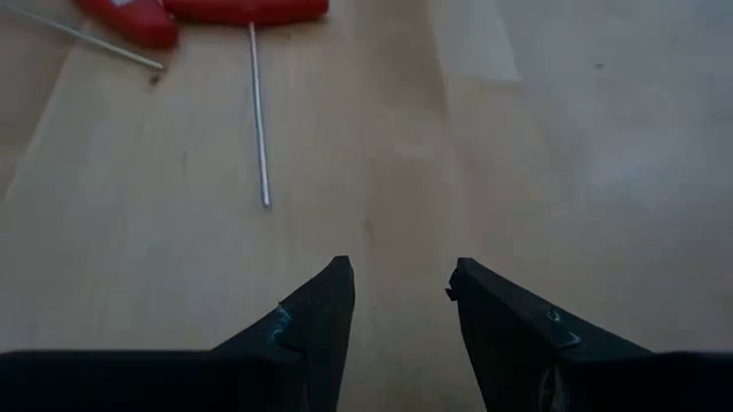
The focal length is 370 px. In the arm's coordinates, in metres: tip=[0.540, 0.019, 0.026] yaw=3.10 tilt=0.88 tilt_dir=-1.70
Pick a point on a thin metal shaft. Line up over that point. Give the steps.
Thin metal shaft: pixel (80, 34)
Where the gripper would land: (391, 297)
Error right in the picture ≈ -0.144 m
Error up in the picture ≈ 0.116 m
Picture right, in the arm's axes = (cos(yaw), sin(yaw)) = (cos(3.10), sin(3.10)) = (-0.999, 0.042)
Picture up, in the arm's axes = (-sin(yaw), cos(yaw)) = (-0.042, -0.999)
Move = error right · picture right + error up · picture up = -0.144 · (-0.999, 0.042) + 0.116 · (-0.042, -0.999) = (0.139, -0.122) m
New position = tip + move = (0.540, 0.019) + (0.139, -0.122) = (0.679, -0.103) m
Distance to move = √(0.139² + (-0.122)²) = 0.185 m
Already lined up (within 0.02 m)? 0.185 ≥ 0.02, so no
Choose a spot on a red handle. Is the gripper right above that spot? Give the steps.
Red handle: pixel (146, 18)
Where the gripper would land: (391, 297)
Error right in the picture ≈ -0.111 m
Error up in the picture ≈ 0.116 m
Picture right, in the arm's axes = (cos(yaw), sin(yaw)) = (cos(3.10), sin(3.10)) = (-0.999, 0.042)
Picture up, in the arm's axes = (-sin(yaw), cos(yaw)) = (-0.042, -0.999)
Move = error right · picture right + error up · picture up = -0.111 · (-0.999, 0.042) + 0.116 · (-0.042, -0.999) = (0.106, -0.121) m
New position = tip + move = (0.540, 0.019) + (0.106, -0.121) = (0.646, -0.102) m
Distance to move = √(0.106² + (-0.121)²) = 0.161 m
Lined up (within 0.02 m)? 0.161 ≥ 0.02, so no
